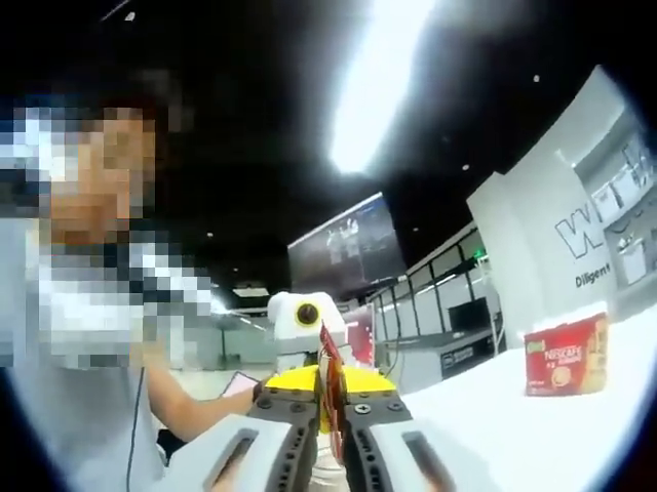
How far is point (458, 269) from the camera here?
3.614m

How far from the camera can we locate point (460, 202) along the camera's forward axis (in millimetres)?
2628

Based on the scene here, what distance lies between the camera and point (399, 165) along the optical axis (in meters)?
2.039

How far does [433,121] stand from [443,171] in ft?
2.451

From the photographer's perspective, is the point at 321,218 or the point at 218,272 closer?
the point at 321,218

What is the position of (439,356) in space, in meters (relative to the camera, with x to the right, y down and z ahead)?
(1.121, 0.933, 1.870)

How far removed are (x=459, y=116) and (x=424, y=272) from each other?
12.000 ft

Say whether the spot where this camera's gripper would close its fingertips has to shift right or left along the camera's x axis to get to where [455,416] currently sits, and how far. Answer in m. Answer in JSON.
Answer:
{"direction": "right", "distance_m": 0.303}

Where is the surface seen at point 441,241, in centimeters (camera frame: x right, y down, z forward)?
(211.0, -43.8, 369.0)

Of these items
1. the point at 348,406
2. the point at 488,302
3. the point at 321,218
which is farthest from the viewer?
the point at 321,218

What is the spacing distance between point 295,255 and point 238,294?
4089mm

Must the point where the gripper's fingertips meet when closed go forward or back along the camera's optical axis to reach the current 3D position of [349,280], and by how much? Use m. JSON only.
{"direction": "forward", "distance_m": 0.726}

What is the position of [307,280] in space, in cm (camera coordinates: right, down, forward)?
(-10.4, 7.4, 102.3)

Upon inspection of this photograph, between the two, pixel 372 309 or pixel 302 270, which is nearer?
pixel 372 309

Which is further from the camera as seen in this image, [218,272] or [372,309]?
[218,272]

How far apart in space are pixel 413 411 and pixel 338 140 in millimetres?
1973

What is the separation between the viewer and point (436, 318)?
413.6cm

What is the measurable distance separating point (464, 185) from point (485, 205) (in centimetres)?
38.8

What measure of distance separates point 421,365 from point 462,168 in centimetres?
233.0

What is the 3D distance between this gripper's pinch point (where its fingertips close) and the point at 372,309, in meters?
0.668

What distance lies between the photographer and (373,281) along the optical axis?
777mm

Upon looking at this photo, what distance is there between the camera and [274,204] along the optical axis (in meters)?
2.459

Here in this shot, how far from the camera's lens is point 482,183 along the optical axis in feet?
7.282

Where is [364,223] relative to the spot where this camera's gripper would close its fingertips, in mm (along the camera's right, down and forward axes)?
(126, -214, 702)

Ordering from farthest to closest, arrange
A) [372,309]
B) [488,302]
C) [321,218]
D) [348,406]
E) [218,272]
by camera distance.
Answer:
[218,272]
[321,218]
[488,302]
[372,309]
[348,406]

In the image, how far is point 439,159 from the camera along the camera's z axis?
193.5 centimetres

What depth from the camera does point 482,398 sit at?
0.414 m
